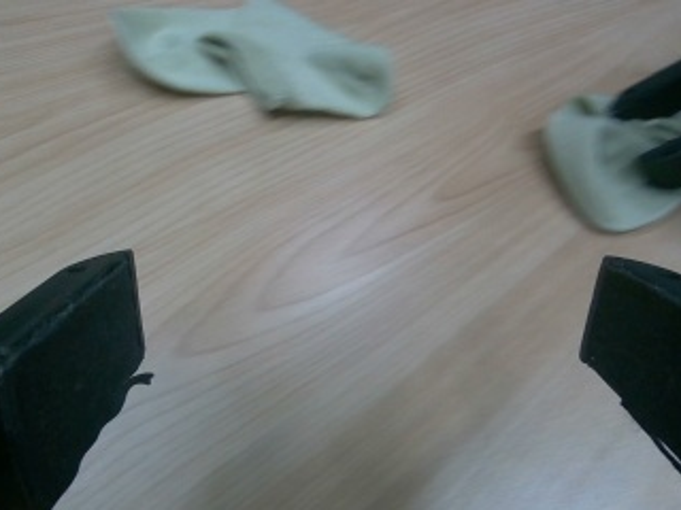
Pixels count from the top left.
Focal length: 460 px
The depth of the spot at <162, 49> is 9 in.
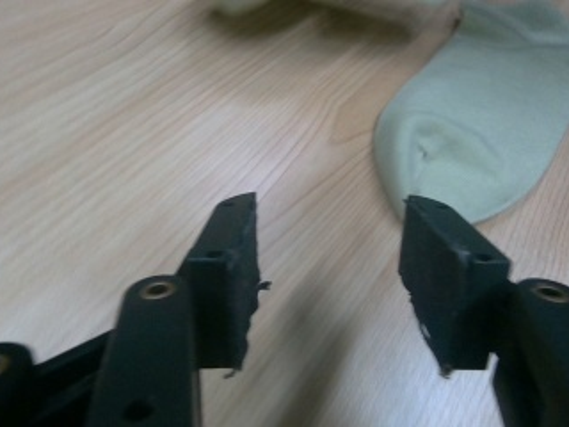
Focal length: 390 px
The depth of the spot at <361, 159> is 6 in.
